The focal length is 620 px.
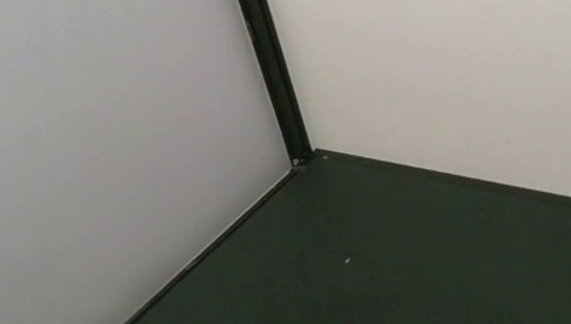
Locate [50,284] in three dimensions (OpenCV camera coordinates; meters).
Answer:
(-0.275, 0.145, 0.730)

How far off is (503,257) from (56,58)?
0.545 m

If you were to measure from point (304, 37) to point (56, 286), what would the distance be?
1.509 ft

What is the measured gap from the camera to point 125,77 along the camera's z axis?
2.533 feet

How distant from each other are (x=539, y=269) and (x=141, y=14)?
0.553 m

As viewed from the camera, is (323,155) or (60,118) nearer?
(60,118)

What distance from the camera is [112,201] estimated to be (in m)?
0.780

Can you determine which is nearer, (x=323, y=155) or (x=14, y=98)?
(x=14, y=98)

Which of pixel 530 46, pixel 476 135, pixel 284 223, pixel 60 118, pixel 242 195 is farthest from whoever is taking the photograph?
pixel 242 195

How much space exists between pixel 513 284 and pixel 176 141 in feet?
1.531

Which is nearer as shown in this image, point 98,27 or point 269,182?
point 98,27

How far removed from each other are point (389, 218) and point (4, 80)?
47.2 cm

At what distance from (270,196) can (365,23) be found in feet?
0.948

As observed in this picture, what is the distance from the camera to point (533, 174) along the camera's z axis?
74.1 centimetres

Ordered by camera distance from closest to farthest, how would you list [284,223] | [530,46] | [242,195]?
1. [530,46]
2. [284,223]
3. [242,195]

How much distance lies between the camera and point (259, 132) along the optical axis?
0.957 m

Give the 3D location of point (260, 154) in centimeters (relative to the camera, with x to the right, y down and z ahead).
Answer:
(-3.6, -1.1, 96.3)

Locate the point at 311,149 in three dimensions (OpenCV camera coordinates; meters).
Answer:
(0.045, -0.018, 1.004)

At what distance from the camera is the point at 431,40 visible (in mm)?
735

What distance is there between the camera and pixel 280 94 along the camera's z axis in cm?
95.1

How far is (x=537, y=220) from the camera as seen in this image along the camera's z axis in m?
0.705

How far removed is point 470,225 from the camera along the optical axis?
733 millimetres

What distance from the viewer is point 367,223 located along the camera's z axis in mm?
794
